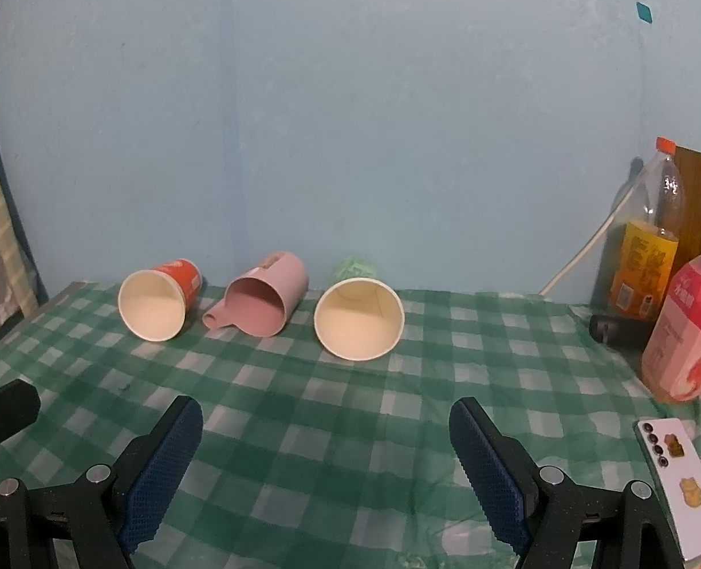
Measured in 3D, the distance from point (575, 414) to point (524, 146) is 31.0 centimeters.
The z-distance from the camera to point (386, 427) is 26.8 centimeters.
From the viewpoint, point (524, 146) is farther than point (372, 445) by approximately 12.6 centimeters.
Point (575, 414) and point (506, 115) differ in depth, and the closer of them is point (575, 414).
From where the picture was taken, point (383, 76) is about 36.0 centimeters away.
